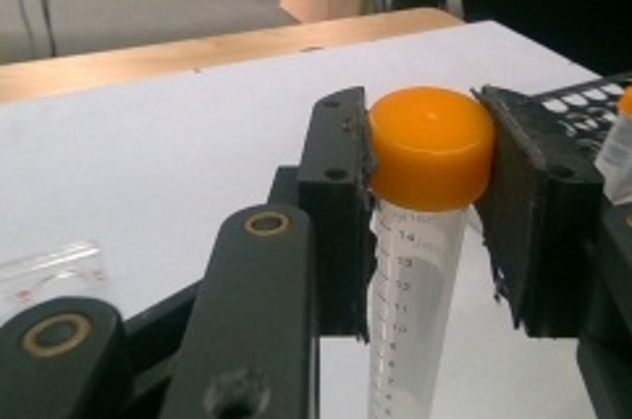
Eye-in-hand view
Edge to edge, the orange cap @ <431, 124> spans 19 mm.
